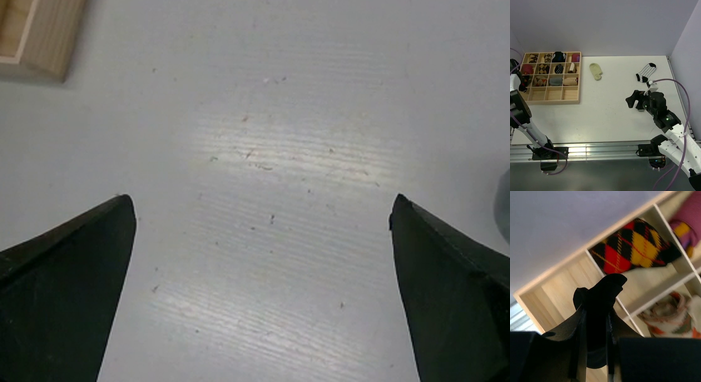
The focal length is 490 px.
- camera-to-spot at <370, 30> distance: 13.1 inches.
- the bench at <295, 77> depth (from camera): 13.9 inches.
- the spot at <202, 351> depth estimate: 14.2 inches.
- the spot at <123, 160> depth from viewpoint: 16.4 inches.
